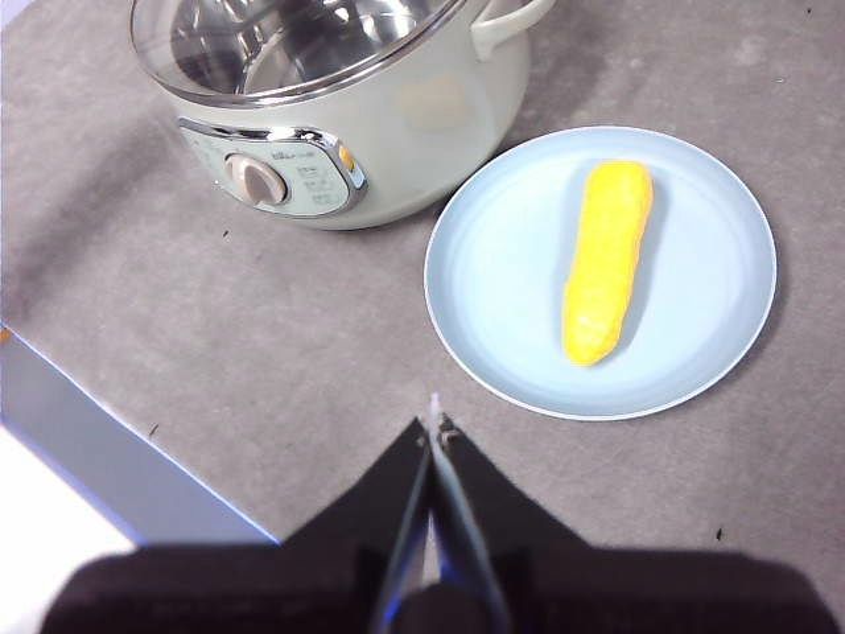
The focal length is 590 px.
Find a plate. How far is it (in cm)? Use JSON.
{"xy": [489, 283], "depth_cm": 38.3}
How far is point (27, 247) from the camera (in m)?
0.51
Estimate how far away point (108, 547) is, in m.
0.37
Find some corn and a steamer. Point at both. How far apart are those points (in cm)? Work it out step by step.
Corn: at (606, 259), depth ≈ 33.6 cm
Steamer: at (436, 119), depth ≈ 35.1 cm
Offset in the image plane ≈ 12.7 cm
Depth offset = 35.1 - 33.6 = 1.5 cm
Straight-line distance = √(offset in the image plane² + depth offset²) = √(12.7² + 1.5²) = 12.8 cm
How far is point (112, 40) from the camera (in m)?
0.63
